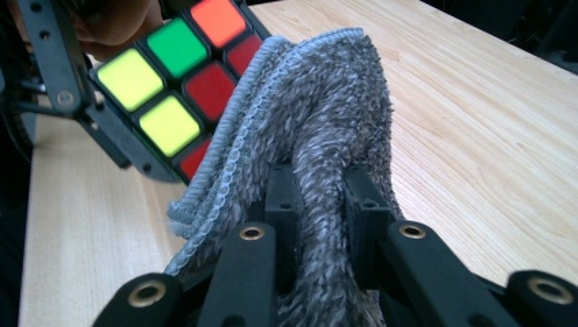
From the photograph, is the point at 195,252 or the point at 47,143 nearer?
the point at 195,252

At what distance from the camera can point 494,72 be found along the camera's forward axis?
374 millimetres

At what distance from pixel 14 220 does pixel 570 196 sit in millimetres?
526

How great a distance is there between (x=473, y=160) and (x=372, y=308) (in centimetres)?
25.0

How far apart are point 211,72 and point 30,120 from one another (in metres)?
0.282

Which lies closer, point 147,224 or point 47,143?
point 147,224

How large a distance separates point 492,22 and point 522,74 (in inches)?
44.04

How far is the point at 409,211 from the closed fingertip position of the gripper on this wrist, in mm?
153

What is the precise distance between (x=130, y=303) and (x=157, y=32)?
4.30 inches

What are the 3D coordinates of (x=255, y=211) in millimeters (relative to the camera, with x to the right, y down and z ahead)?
(-9, 14, 84)

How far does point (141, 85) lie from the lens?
11.7 centimetres

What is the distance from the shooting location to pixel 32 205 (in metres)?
0.230

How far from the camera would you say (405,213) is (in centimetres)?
23.3

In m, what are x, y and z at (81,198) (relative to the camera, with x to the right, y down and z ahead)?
(-0.166, 0.028, 0.235)

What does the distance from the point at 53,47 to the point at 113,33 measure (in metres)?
0.053

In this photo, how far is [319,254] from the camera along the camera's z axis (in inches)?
2.98

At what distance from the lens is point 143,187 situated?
244 millimetres

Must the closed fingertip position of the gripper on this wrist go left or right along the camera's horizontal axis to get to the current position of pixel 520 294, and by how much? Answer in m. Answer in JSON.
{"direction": "right", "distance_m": 0.032}

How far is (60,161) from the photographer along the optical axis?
0.854 ft

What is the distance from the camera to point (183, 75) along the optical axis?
0.122 m

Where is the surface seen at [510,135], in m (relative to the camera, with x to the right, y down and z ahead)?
(0.224, -0.028, 0.297)

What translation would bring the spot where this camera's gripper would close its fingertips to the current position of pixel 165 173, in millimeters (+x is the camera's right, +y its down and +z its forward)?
(-57, -2, 2)

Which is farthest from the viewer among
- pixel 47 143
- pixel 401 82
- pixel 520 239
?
pixel 401 82

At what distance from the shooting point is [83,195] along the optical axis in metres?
0.237

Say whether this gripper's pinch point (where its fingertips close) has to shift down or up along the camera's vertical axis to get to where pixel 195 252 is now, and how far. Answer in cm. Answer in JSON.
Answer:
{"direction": "down", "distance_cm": 1.8}

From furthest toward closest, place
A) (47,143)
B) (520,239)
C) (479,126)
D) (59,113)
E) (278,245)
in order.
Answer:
(479,126)
(47,143)
(520,239)
(59,113)
(278,245)

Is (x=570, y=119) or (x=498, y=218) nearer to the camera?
(x=498, y=218)
